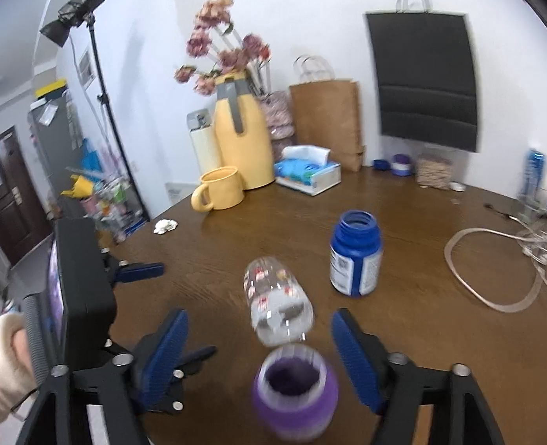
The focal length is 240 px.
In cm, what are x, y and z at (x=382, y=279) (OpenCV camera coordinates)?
(15.1, 7.6, 30.1)

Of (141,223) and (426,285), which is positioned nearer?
(426,285)

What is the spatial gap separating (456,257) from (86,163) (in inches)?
108.30

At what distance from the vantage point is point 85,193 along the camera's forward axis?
175.9 cm

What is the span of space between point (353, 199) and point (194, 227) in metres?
0.353

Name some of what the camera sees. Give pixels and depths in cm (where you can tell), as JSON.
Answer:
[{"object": "purple bottle", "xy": [295, 391], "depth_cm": 11.5}, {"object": "yellow mug", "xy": [220, 187], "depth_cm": 52.8}, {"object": "looped cable", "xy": [499, 262]}]

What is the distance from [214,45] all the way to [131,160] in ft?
3.799

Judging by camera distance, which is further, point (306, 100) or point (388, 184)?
point (306, 100)

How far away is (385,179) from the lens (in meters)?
0.581

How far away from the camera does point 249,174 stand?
0.599 m

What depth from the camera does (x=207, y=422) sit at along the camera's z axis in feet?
0.553

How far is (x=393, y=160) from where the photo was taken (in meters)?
0.608

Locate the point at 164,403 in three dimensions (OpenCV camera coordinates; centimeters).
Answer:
(-7.6, 12.6, 12.1)

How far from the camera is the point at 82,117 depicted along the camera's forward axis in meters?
1.675

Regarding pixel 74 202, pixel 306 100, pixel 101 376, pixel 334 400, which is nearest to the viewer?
pixel 101 376

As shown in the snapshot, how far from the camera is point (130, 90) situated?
110.1 centimetres

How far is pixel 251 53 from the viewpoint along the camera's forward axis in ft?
1.677

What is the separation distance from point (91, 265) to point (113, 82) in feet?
5.597
